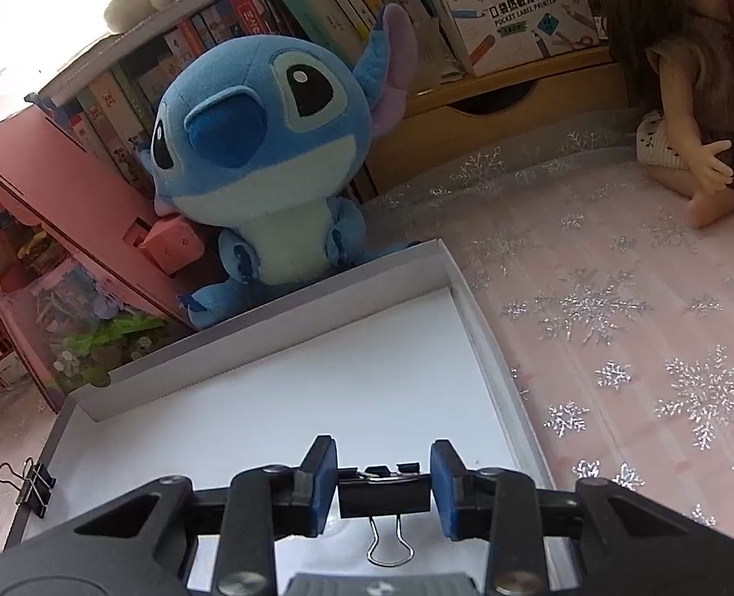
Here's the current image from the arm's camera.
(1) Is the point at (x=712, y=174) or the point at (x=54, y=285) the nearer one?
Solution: the point at (x=712, y=174)
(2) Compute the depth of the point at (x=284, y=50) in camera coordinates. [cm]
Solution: 25 centimetres
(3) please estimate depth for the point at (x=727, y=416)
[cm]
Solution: 15 centimetres
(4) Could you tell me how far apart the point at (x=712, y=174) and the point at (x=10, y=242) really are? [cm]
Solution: 47 centimetres
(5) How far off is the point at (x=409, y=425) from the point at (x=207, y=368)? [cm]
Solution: 15 centimetres
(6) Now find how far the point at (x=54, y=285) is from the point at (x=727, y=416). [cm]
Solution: 42 centimetres
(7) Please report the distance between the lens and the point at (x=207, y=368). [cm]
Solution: 30 centimetres
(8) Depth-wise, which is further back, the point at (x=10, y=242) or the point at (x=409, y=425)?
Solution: the point at (x=10, y=242)
